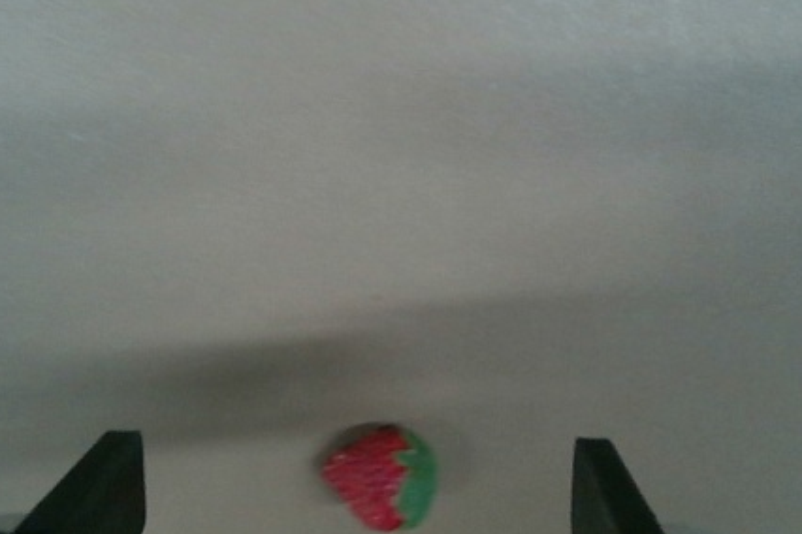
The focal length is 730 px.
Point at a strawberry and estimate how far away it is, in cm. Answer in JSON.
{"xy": [384, 476], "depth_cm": 22.7}
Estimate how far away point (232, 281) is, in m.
0.231
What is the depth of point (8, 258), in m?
0.223
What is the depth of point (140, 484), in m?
0.152
